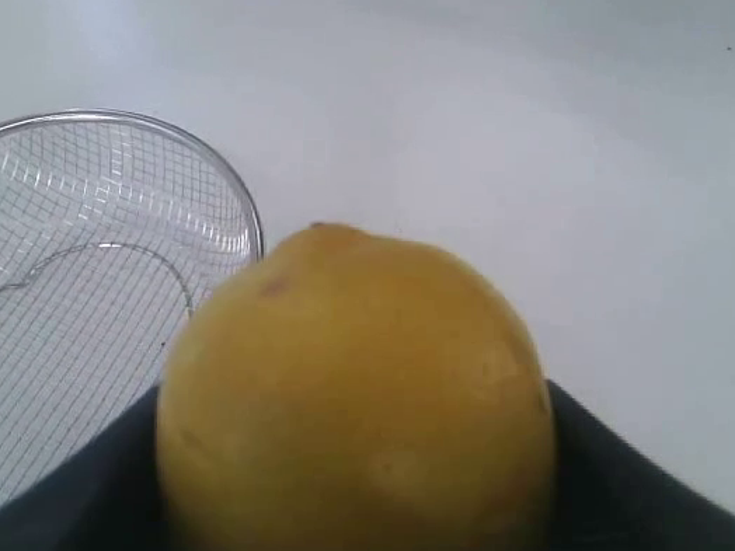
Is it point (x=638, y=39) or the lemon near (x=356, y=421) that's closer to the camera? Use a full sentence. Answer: For point (x=638, y=39) versus the lemon near (x=356, y=421), closer to the camera is the lemon near (x=356, y=421).
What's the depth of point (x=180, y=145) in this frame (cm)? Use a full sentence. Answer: From the viewpoint of this photo, point (x=180, y=145) is 34.8 centimetres away.
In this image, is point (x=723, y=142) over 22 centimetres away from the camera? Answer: yes
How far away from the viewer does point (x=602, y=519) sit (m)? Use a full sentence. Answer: The distance between the lens and point (x=602, y=519) is 0.084 metres.
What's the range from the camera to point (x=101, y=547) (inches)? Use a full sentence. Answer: Along the camera's viewing axis, point (x=101, y=547) is 3.0 inches out.
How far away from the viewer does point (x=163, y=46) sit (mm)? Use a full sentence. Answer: From where the picture was taken, point (x=163, y=46) is about 489 millimetres away.
